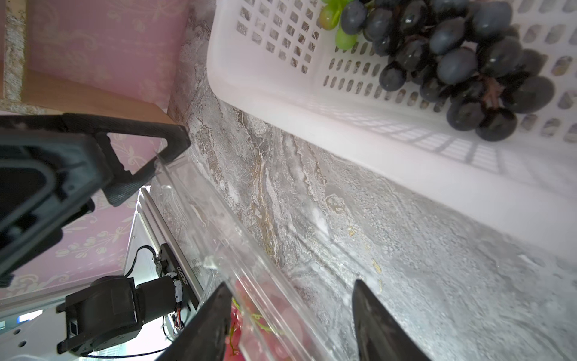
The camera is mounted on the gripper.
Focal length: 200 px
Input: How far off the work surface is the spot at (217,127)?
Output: About 0.000 m.
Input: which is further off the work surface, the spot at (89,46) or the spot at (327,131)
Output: The spot at (89,46).
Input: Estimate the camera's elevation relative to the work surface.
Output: About 0.192 m.
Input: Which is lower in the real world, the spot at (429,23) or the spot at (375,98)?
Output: The spot at (375,98).
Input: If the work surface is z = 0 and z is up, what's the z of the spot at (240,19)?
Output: About 0.095 m.
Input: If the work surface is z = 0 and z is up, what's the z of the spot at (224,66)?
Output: About 0.100 m.
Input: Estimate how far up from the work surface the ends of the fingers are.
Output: About 0.115 m.
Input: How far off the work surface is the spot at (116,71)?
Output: About 0.088 m.
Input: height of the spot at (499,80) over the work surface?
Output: About 0.028 m.
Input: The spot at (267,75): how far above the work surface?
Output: About 0.060 m.
